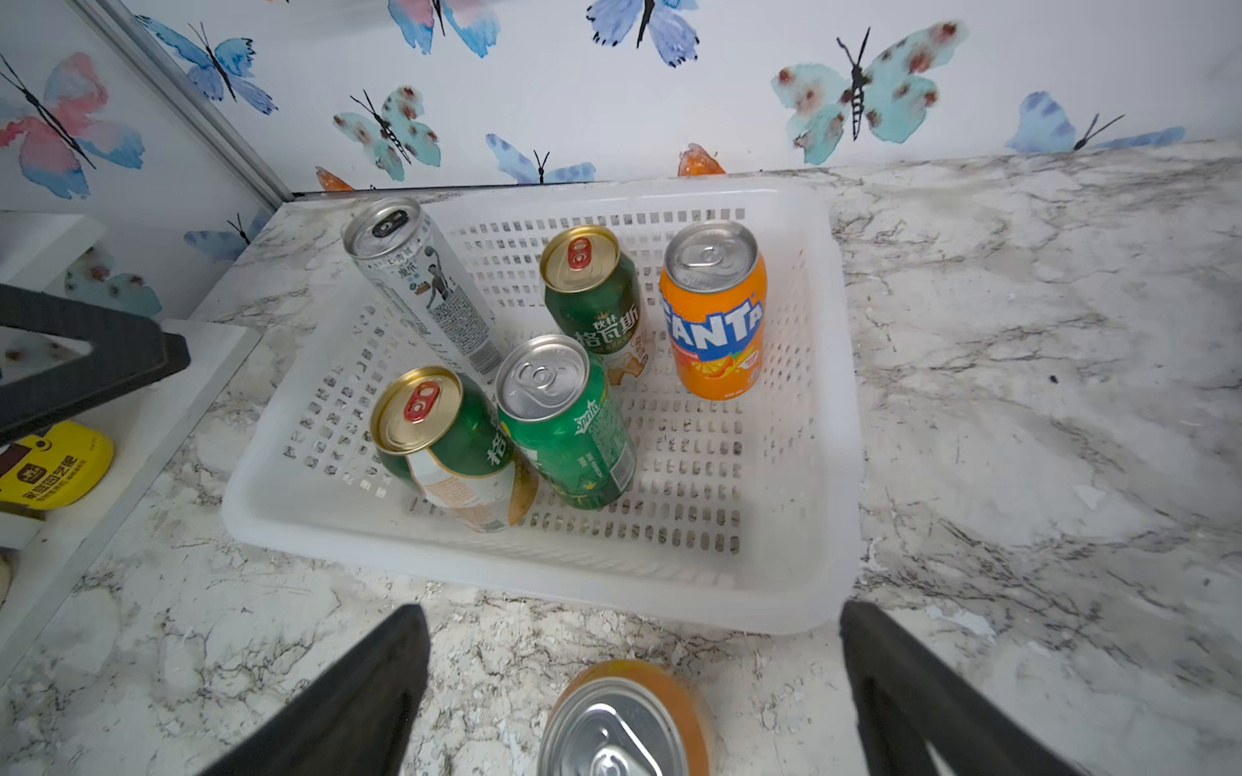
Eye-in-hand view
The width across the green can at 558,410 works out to 5.7 cm.
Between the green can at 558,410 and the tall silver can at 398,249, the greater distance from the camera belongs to the tall silver can.
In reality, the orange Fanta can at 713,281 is 5.9 cm wide.
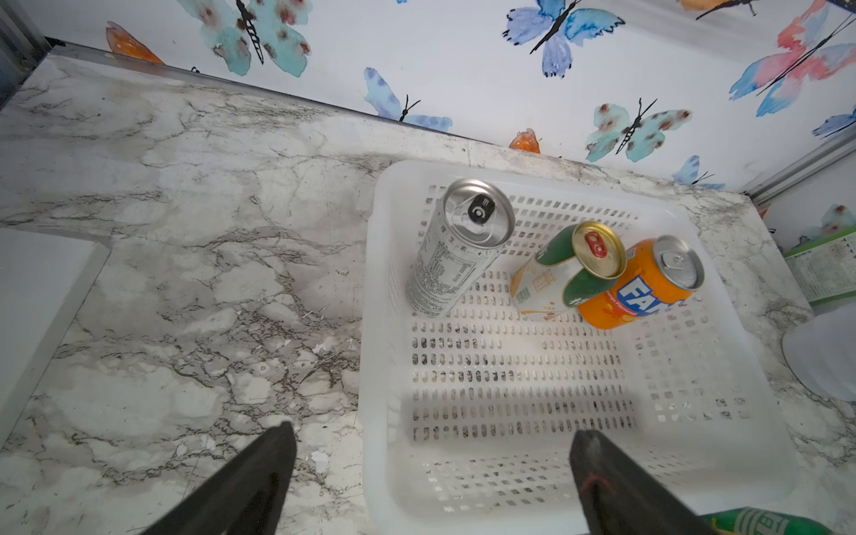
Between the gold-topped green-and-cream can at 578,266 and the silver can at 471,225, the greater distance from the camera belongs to the gold-topped green-and-cream can.
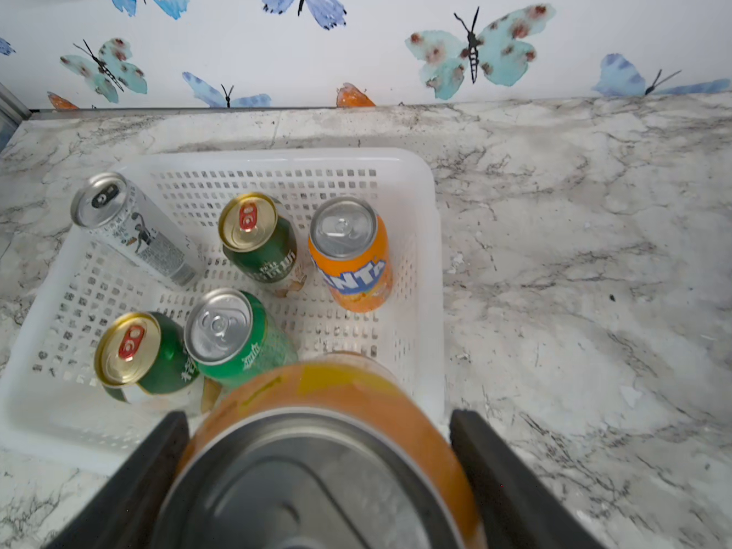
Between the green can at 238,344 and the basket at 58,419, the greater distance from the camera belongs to the basket.
